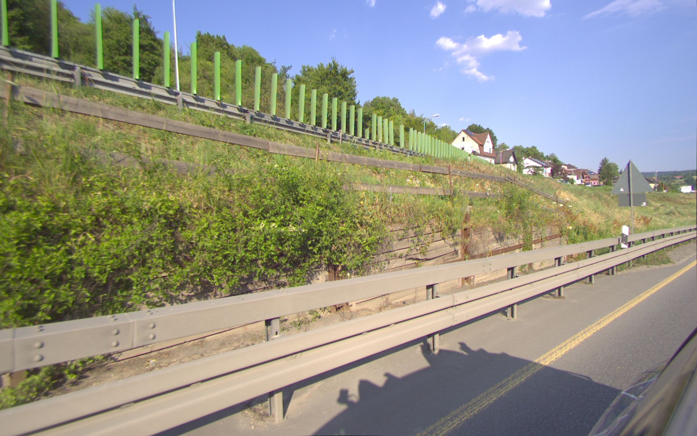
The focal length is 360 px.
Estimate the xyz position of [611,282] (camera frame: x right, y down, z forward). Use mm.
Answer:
(5842, 1449, 7876)

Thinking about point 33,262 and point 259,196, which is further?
point 259,196

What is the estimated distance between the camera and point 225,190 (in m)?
3.96

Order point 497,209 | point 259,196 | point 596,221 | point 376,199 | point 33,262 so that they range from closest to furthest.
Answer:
point 33,262 → point 259,196 → point 376,199 → point 497,209 → point 596,221

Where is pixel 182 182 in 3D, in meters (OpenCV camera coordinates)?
(-1.65, -0.30, 3.68)

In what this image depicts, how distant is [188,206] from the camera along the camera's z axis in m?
3.82

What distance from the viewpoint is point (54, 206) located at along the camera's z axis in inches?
121

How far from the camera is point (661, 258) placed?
11.6 metres

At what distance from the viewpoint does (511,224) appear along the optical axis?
8.40 metres

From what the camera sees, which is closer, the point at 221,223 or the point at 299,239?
the point at 221,223

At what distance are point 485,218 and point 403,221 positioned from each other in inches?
99.9

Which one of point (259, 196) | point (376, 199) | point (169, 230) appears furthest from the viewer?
point (376, 199)

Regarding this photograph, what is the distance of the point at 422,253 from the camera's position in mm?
6567

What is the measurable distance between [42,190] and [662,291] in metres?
9.69

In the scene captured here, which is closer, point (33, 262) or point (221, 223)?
point (33, 262)

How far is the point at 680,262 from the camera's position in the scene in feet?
36.6

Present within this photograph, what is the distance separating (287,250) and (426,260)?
11.2ft

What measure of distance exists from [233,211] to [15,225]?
6.26ft

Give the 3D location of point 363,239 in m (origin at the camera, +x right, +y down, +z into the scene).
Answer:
(0.28, 0.35, 5.09)

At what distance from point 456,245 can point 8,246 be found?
6.85 metres

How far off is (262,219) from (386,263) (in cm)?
252

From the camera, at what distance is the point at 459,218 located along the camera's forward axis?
24.1 feet

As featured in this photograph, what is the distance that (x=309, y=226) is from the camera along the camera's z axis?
14.1ft
